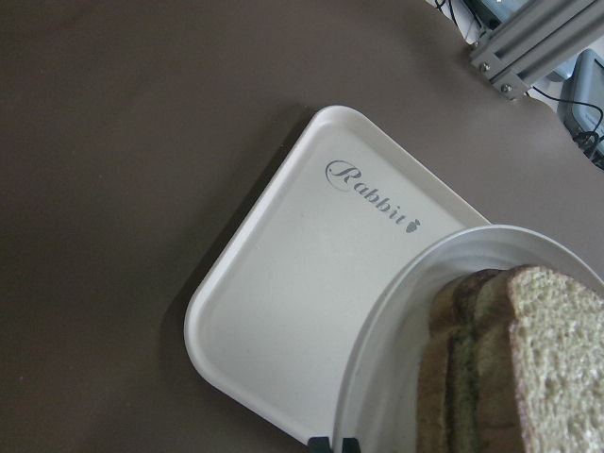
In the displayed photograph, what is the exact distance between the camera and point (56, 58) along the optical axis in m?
0.26

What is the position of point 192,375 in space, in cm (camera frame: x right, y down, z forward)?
(-6.0, 8.0, 24.2)

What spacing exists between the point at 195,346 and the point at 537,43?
0.44 meters

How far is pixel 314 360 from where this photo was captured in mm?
276

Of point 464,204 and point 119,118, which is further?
point 464,204

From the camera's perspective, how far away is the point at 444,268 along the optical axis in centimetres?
20.2

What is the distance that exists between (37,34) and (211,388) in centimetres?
23.4

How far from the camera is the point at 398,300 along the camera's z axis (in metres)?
0.19

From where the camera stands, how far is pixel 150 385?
230 millimetres

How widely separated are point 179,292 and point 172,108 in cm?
12.2

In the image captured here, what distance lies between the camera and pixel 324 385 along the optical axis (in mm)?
273

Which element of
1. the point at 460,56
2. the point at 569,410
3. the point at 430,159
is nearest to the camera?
the point at 569,410

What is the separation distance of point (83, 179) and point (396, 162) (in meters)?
0.24

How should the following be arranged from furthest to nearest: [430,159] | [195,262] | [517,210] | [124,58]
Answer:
[517,210], [430,159], [124,58], [195,262]

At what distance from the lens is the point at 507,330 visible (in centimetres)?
15.9

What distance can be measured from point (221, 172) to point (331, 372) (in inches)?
5.82

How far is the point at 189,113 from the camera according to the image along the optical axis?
29.3 centimetres

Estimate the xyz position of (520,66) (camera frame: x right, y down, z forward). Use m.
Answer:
(0.230, -0.172, 0.462)

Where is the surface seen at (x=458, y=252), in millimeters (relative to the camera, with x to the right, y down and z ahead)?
(72, 11, 204)

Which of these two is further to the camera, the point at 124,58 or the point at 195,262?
the point at 124,58

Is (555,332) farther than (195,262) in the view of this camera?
No

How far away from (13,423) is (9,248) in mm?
83

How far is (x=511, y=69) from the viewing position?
46.7cm
